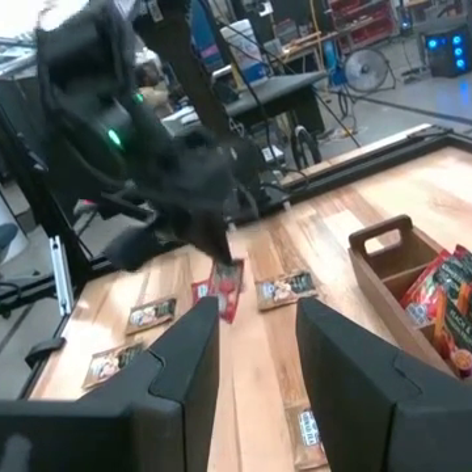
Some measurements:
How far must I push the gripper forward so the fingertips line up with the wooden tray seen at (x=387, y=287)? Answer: 26.8 centimeters
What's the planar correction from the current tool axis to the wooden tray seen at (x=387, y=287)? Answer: 15.0 centimeters to the right and 13.0 centimeters down
